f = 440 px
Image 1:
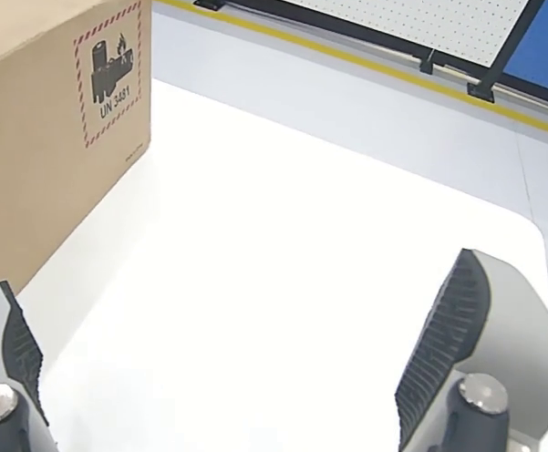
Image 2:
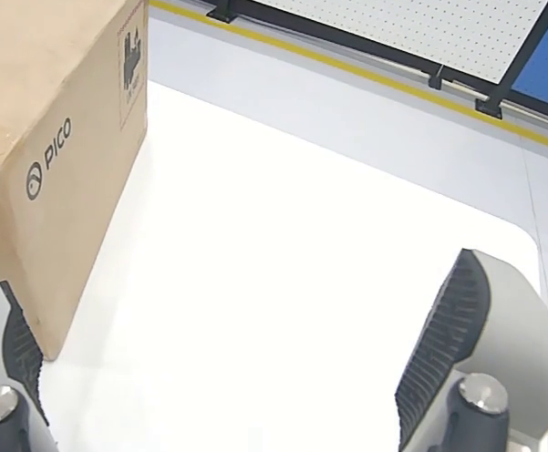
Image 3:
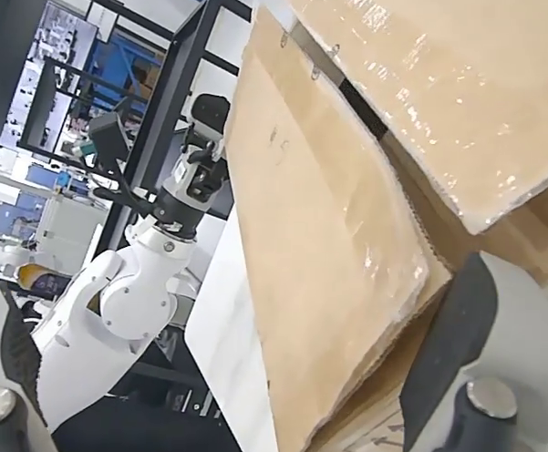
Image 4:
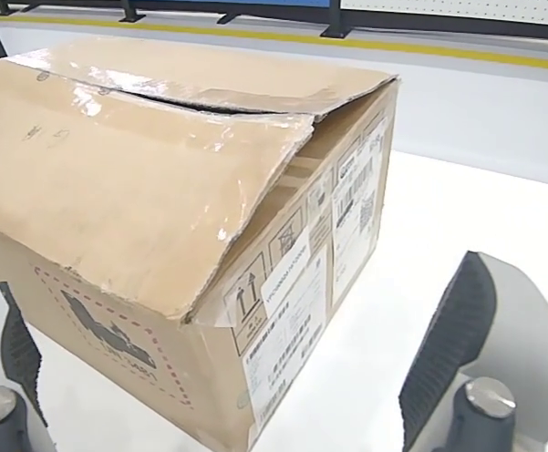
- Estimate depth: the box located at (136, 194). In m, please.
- around 0.22m
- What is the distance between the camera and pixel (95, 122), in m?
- around 0.26m
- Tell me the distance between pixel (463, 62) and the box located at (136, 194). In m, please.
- around 2.20m
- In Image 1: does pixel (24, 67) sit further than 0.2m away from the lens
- yes
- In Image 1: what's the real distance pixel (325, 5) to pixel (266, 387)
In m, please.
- around 2.37m
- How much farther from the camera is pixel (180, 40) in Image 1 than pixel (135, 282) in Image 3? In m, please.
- 1.58m
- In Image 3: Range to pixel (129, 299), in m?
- around 0.45m
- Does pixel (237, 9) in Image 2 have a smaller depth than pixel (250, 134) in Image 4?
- no
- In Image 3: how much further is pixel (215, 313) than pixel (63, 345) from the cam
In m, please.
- around 0.26m
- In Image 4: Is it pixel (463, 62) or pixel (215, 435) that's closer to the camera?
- pixel (215, 435)
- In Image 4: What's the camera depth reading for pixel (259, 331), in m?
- around 0.24m
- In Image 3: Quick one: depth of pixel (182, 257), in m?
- around 0.47m
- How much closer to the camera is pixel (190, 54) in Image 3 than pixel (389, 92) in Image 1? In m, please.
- 1.22m
